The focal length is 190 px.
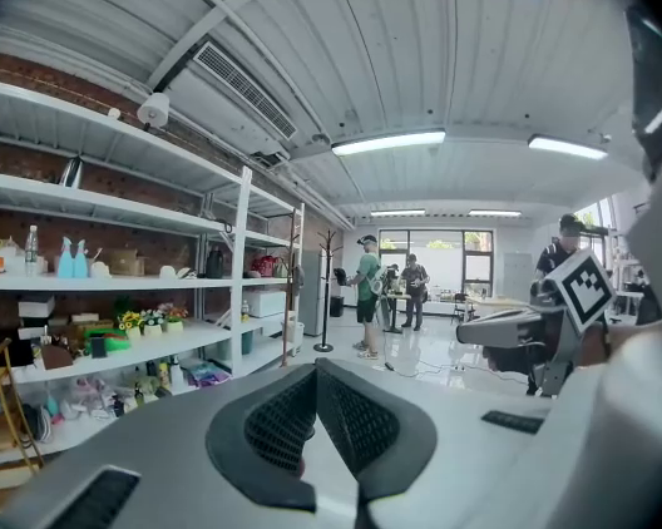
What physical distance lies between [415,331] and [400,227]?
10.365 feet

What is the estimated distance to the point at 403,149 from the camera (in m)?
2.415

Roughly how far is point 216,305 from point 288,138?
6.615 ft

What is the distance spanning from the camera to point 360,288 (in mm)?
2372

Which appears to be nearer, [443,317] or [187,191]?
[187,191]

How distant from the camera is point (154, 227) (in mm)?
1167

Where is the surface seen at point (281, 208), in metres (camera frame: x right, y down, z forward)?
(-0.568, -0.656, 2.111)

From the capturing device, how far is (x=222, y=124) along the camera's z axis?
1.450 m

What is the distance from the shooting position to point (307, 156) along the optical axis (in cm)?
232.8

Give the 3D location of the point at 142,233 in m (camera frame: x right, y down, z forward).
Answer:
(-1.523, -0.273, 1.111)

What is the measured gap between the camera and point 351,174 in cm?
310.0

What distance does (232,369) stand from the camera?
4.320ft

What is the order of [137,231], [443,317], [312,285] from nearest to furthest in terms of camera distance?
[137,231] → [312,285] → [443,317]

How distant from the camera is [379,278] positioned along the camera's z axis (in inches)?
91.23

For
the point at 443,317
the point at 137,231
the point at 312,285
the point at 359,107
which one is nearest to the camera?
the point at 137,231

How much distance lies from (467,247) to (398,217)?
229.4 centimetres

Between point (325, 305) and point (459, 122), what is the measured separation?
9.402ft

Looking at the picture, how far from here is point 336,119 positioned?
188.9 centimetres

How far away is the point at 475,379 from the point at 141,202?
373.8cm

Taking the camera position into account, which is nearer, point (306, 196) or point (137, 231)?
point (137, 231)

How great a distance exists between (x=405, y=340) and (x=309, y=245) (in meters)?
2.607

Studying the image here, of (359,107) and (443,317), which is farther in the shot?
(443,317)

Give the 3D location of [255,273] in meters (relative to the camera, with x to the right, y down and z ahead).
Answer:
(-0.716, 0.087, 1.696)
